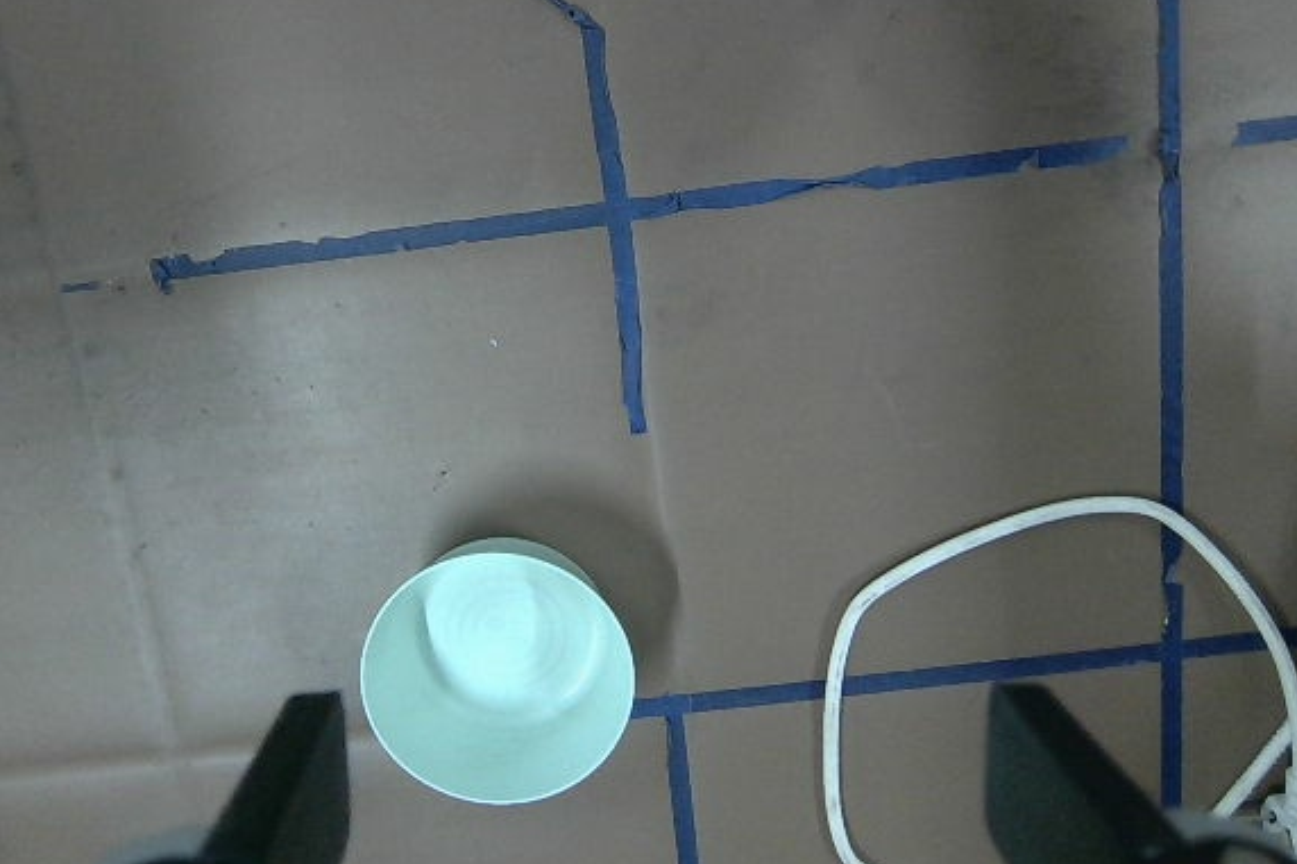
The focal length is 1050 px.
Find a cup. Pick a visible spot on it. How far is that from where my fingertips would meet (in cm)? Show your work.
Where the fingertips would meet: at (663, 718), depth: about 16.0 cm
Cup: at (495, 658), depth: about 49.6 cm
Ahead = object depth - fingertip depth = 49.6 - 16.0 = 33.6 cm
Right of the fingertips: about -5.7 cm
Down from the fingertips: about 9.8 cm
Total distance = sqrt(ahead^2 + right^2 + down^2) = sqrt(33.6^2 + (-5.7)^2 + 9.8^2) = 35.5 cm
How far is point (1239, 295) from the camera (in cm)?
45.7
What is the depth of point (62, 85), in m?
0.445
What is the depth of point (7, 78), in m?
0.445
